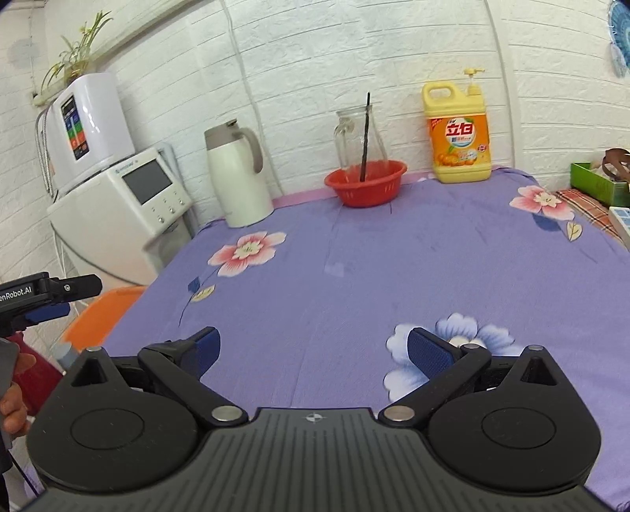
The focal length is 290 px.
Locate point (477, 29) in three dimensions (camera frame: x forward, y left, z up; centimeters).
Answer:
(47.7, -39.9, 56.0)

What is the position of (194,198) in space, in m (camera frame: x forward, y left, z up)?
(0.827, 0.367, 0.174)

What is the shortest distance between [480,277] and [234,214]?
1.819 ft

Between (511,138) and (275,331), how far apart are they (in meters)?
0.744

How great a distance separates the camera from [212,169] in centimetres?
65.2

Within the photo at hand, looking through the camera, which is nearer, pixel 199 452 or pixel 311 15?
pixel 199 452

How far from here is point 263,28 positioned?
0.559 metres

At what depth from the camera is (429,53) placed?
0.543m

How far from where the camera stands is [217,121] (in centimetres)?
70.0

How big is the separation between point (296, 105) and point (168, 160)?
407 millimetres

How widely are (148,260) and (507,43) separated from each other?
109.3 cm

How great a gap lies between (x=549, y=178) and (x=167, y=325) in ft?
3.262

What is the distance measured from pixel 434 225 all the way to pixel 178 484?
1.598ft

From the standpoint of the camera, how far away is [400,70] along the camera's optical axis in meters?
0.580

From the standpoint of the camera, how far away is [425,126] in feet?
2.107

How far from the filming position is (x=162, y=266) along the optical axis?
728 mm

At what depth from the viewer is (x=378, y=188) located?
56.1 centimetres

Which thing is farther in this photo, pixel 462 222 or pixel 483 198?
pixel 483 198

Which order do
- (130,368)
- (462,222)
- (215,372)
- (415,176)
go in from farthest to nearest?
(415,176), (462,222), (215,372), (130,368)

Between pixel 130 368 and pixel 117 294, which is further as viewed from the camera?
pixel 117 294

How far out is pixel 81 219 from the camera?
63.2 centimetres

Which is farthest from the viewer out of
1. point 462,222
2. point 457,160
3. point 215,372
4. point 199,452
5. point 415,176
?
point 415,176

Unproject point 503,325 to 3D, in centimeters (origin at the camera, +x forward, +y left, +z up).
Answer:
(24.8, -19.1, -7.1)
